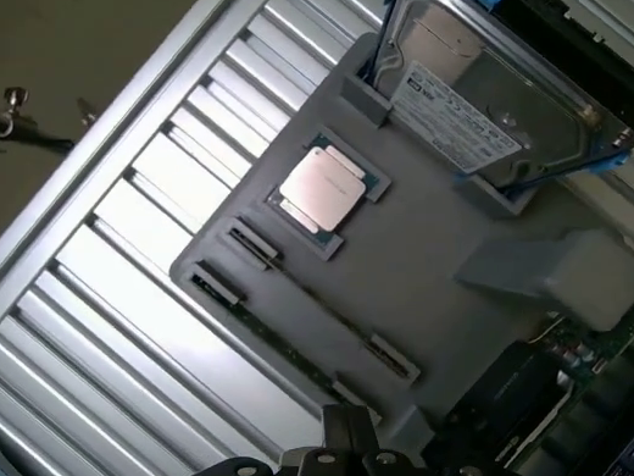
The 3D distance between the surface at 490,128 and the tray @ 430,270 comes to 115 millimeters.
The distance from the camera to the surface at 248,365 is 314 millimeters.
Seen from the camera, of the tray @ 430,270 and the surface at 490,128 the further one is the tray @ 430,270.
